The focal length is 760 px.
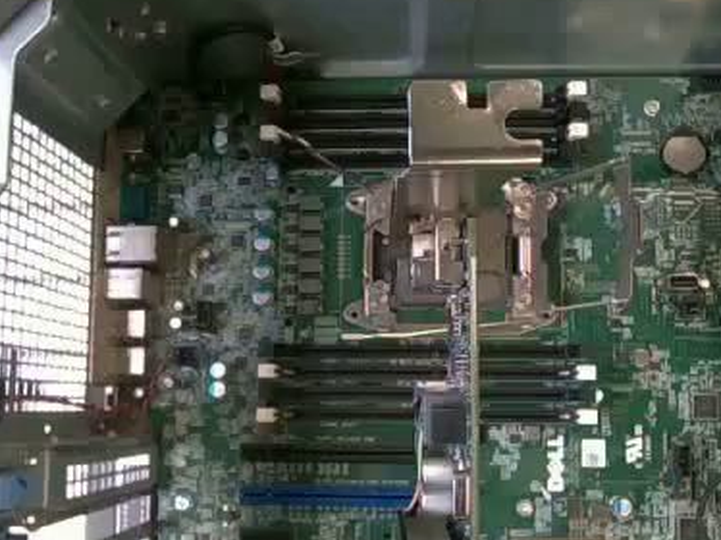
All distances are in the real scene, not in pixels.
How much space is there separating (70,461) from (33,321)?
5.8cm

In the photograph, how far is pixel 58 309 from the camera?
1.041 ft

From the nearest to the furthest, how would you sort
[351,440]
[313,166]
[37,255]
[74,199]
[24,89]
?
[24,89] < [37,255] < [74,199] < [351,440] < [313,166]

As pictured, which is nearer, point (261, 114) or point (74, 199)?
point (74, 199)

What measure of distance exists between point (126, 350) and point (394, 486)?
5.66 inches

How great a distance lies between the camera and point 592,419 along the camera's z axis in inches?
13.34

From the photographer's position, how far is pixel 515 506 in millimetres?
345

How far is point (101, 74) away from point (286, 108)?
0.321 ft

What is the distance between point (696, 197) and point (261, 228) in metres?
0.211

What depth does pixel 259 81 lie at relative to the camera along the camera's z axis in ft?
1.297

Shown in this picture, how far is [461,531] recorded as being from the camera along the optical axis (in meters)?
0.131

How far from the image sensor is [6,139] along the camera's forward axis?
0.841 ft

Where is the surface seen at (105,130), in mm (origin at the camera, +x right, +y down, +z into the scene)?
(-115, -62, 352)

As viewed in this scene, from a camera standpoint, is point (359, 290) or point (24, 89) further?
point (359, 290)

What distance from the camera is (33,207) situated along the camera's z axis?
299 millimetres

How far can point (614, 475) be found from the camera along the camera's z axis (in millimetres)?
343

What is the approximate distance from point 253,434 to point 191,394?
0.121 ft

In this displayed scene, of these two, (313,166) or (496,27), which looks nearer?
(496,27)

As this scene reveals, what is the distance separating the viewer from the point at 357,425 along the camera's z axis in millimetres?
360

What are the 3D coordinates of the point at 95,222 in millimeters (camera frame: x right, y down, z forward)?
(-121, -21, 355)

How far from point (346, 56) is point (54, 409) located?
0.213 meters

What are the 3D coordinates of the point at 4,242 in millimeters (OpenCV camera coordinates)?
(-126, -10, 274)

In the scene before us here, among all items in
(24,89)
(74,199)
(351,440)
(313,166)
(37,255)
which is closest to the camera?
(24,89)
